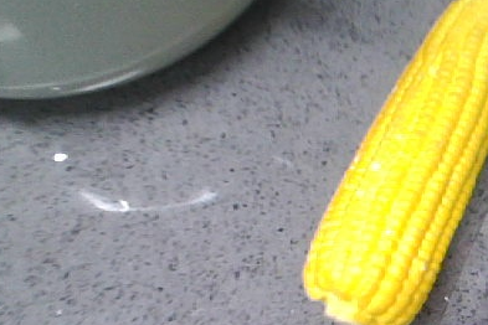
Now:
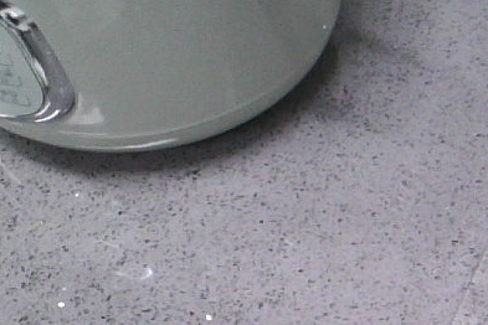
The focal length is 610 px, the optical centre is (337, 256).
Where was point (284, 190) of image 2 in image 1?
[257, 127]
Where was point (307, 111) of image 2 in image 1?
[279, 18]
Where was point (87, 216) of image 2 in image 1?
[32, 175]
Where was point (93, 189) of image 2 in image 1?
[36, 140]
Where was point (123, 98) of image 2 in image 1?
[39, 40]
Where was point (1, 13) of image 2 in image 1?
out of view
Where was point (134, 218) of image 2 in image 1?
[85, 175]
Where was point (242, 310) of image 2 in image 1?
[217, 282]
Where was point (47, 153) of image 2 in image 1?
out of view
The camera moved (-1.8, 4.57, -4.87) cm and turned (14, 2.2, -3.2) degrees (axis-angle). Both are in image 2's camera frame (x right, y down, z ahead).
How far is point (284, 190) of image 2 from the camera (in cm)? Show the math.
Same point in image 1: (257, 127)
Lens distortion: small
Without the rotation = (257, 127) rotated by (-14, -2.2, 3.2) degrees = (238, 273)
Shift in y = 273 - 190 = 83 px
Pixels from centre = 273 - 256 = 17 px
Depth = (focal length * move down - pixels from centre * move ahead) / shift = (610 * 4.57 - 17 * (-4.87)) / 83 = (2787.7 - (-82.79)) / 83 = 2870.49 / 83 = 34.6 cm
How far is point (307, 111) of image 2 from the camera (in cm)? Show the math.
Same point in image 1: (279, 18)
Lens distortion: small
Without the rotation = (279, 18) rotated by (-14, -2.2, 3.2) degrees = (268, 174)
Shift in y = 174 - 111 = 63 px
Pixels from centre = 174 - 256 = -82 px
Depth = (focal length * move down - pixels from centre * move ahead) / shift = (610 * 4.57 - (-82) * (-4.87)) / 63 = (2787.7 - 399.34) / 63 = 2388.36 / 63 = 37.9 cm
